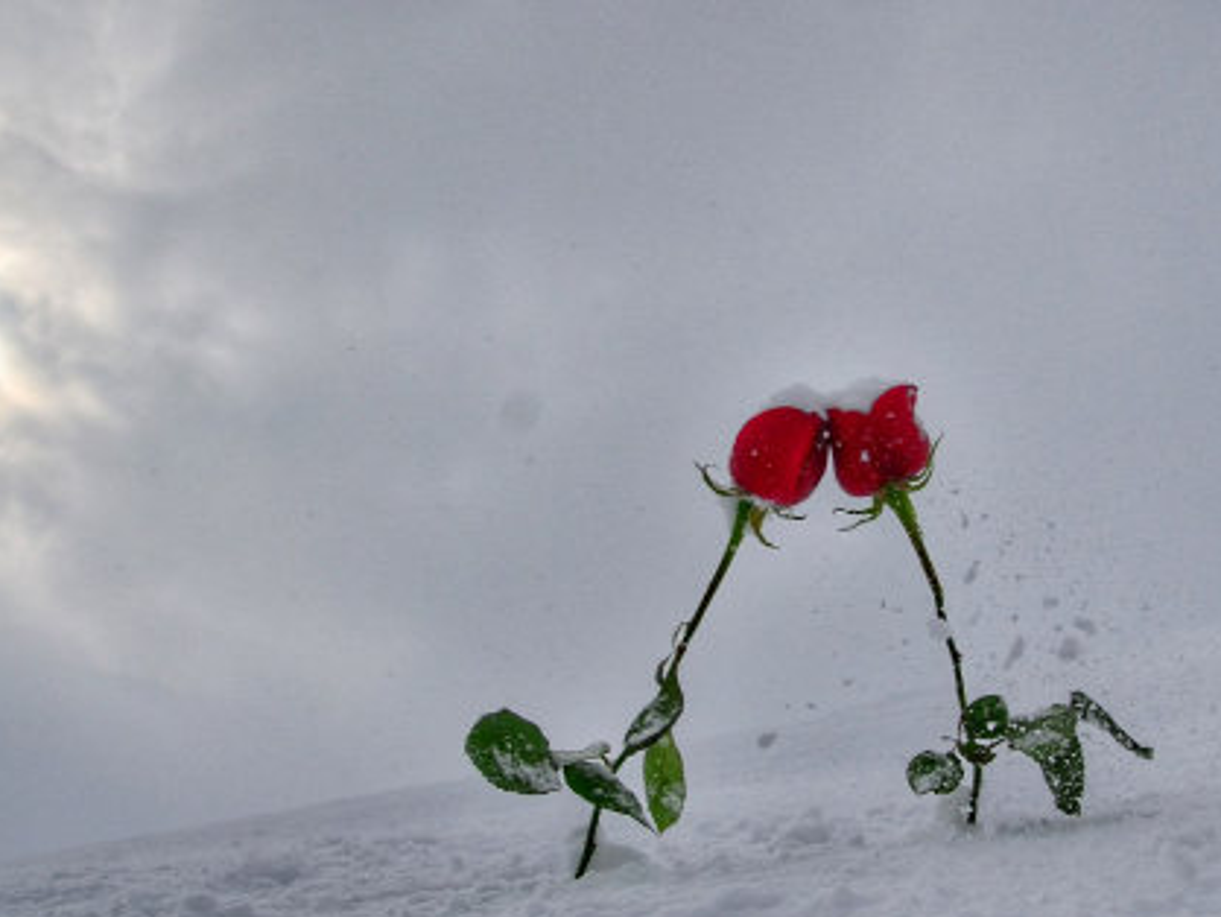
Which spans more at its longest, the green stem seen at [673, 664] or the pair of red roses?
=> the green stem
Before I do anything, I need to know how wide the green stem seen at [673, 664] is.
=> 5mm
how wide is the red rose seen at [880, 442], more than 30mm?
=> yes
